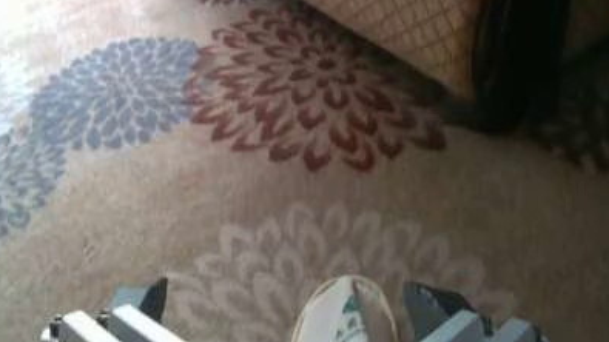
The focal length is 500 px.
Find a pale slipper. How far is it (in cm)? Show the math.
Position in the image: (349, 316)
Endpoints: (301, 312), (392, 312)
Size in pixels = 392 - 301 = 91 px
Actual size ~ 9.3 cm
Distance = focal length * actual size / size in pixels = 500 * 9.3 / 91 = 51.1 cm
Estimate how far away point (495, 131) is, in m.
0.761
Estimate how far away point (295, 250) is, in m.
0.627
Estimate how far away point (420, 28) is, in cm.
75.8
